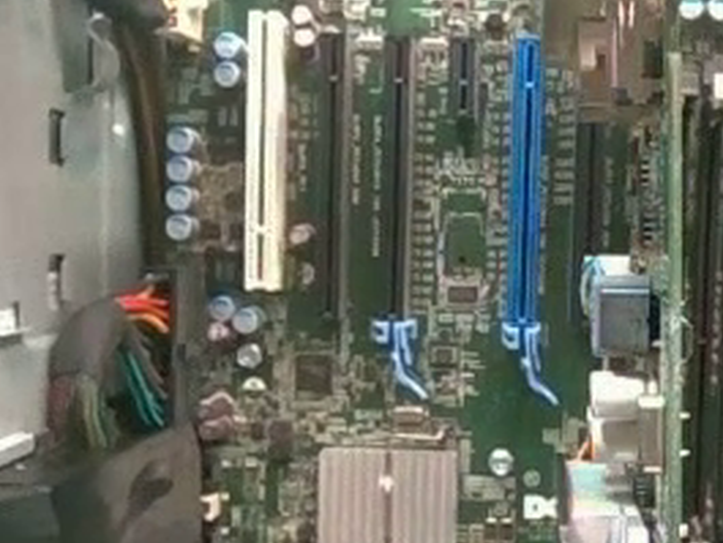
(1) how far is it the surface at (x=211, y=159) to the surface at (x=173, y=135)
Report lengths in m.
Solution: My estimate is 0.014 m.
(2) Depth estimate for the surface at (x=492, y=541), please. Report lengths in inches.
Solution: Somewhere near 13.7 in.
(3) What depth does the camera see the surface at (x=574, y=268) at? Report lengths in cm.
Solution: Roughly 33.8 cm from the viewpoint.
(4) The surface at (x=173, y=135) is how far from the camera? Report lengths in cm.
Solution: Roughly 35.4 cm.
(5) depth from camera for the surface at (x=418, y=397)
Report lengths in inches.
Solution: 13.8 in, roughly.
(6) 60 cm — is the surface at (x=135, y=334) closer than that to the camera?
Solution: yep
